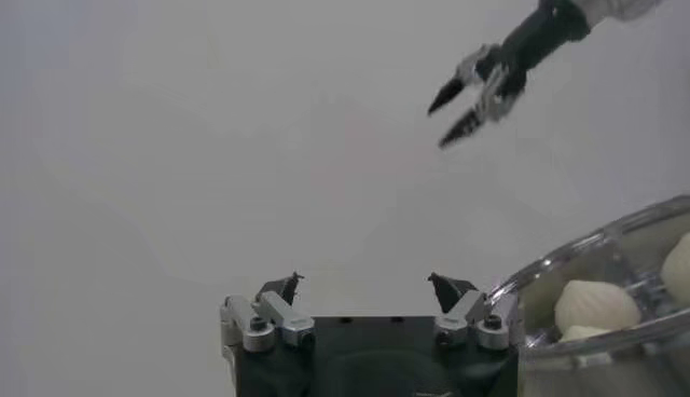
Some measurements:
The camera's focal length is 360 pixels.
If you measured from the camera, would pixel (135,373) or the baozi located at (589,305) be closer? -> baozi located at (589,305)
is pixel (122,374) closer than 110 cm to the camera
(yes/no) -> yes
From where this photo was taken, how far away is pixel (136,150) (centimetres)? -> 52.2
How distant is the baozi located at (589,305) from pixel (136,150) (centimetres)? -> 60.5
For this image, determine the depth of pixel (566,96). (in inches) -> 25.7
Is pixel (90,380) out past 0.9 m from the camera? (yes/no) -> no
